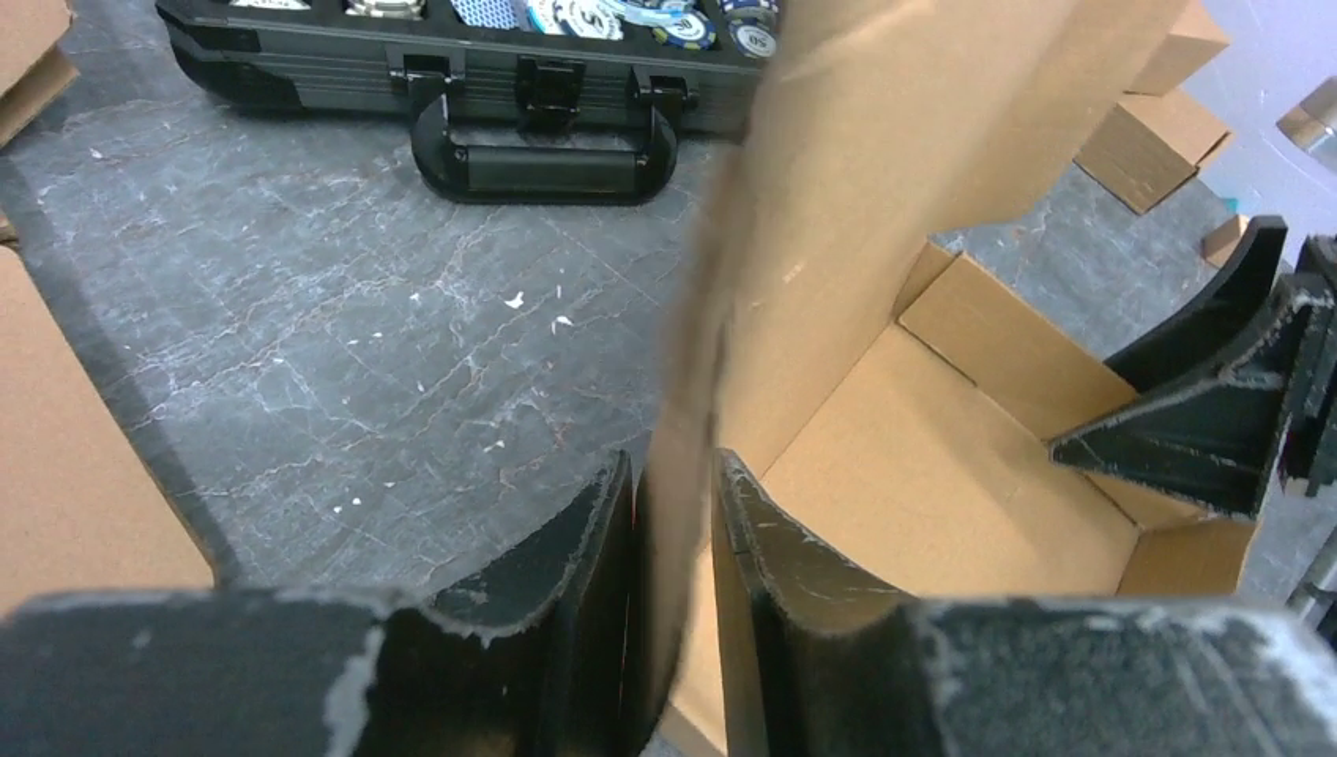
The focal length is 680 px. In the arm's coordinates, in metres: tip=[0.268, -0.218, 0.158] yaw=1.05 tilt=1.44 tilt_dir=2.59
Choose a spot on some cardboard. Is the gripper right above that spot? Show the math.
Cardboard: pixel (95, 535)
Going straight down, the gripper lands at: (578, 616)
Gap right in the picture ≈ -0.161 m
Gap up in the picture ≈ 0.011 m
Picture right, in the arm's axes = (cos(yaw), sin(yaw)) = (cos(1.05), sin(1.05)) = (0.498, 0.867)
Picture up, in the arm's axes = (-sin(yaw), cos(yaw)) = (-0.867, 0.498)
Move = gap right × picture right + gap up × picture up = -0.161 × (0.498, 0.867) + 0.011 × (-0.867, 0.498) = (-0.090, -0.134) m
New position = tip + move = (0.268, -0.218) + (-0.090, -0.134) = (0.178, -0.352) m
Length of the move = √((-0.090)² + (-0.134)²) = 0.161 m
Lined up (within 0.02 m)? 0.161 ≥ 0.02, so no
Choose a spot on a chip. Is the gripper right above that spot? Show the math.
Chip: pixel (680, 38)
Going straight down, the gripper lands at: (578, 616)
Gap right in the picture ≈ 0.026 m
Gap up in the picture ≈ 0.297 m
Picture right, in the arm's axes = (cos(yaw), sin(yaw)) = (cos(1.05), sin(1.05)) = (0.498, 0.867)
Picture up, in the arm's axes = (-sin(yaw), cos(yaw)) = (-0.867, 0.498)
Move = gap right × picture right + gap up × picture up = 0.026 × (0.498, 0.867) + 0.297 × (-0.867, 0.498) = (-0.245, 0.170) m
New position = tip + move = (0.268, -0.218) + (-0.245, 0.170) = (0.023, -0.048) m
Length of the move = √((-0.245)² + 0.170²) = 0.298 m
Lined up (within 0.02 m)? 0.298 ≥ 0.02, so no
